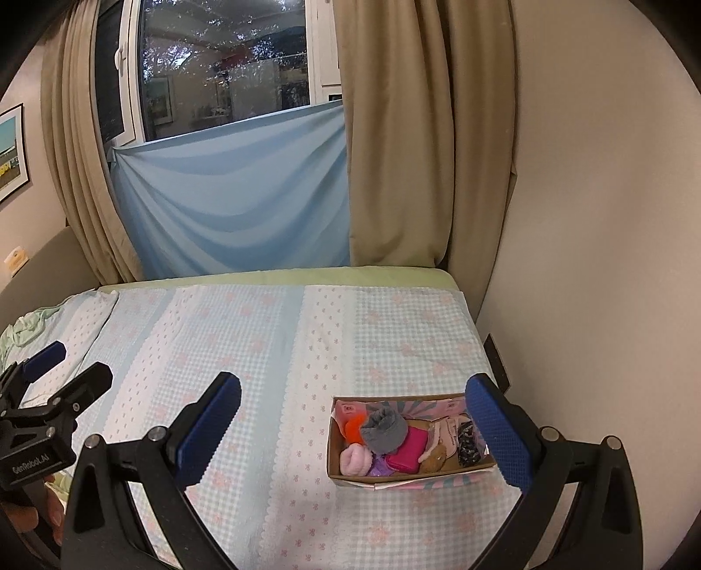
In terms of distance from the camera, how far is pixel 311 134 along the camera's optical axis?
2.960 ft

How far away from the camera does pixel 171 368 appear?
26.77 inches

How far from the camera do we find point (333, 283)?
0.961m

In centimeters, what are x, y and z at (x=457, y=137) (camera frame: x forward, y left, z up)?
(71.0, -33.9, 50.9)

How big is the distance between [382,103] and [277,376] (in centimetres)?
86.6

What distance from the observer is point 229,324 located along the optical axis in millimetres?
825

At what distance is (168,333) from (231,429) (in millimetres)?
474

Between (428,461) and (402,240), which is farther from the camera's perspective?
(402,240)

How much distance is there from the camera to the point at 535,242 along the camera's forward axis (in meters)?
0.657

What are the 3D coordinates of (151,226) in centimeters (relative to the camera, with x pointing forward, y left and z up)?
(108.4, 104.4, 36.1)

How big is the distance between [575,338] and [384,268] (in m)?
0.712

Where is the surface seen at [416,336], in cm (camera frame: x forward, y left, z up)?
(75.5, -18.7, -11.8)

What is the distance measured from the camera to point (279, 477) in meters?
0.470

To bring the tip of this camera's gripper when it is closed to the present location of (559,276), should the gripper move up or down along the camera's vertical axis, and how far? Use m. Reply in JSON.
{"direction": "up", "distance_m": 0.087}

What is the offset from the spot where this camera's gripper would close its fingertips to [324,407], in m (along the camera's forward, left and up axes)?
(0.477, 0.067, -0.231)

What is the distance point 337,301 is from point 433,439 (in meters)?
0.533

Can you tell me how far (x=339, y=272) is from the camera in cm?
101.3

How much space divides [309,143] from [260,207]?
1.158 ft

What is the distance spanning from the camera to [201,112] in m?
0.822

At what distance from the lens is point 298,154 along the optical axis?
95.1 centimetres

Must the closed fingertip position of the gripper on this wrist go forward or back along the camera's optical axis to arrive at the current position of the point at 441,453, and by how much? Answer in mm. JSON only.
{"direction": "forward", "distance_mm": 336}

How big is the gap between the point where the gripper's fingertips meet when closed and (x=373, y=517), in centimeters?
48.1

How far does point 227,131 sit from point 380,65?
65.4cm

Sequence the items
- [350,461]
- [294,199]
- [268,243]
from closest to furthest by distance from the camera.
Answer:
[350,461], [294,199], [268,243]

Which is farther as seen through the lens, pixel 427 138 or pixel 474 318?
pixel 474 318

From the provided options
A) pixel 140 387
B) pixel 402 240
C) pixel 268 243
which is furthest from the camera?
pixel 268 243

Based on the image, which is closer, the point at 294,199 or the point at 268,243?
the point at 294,199
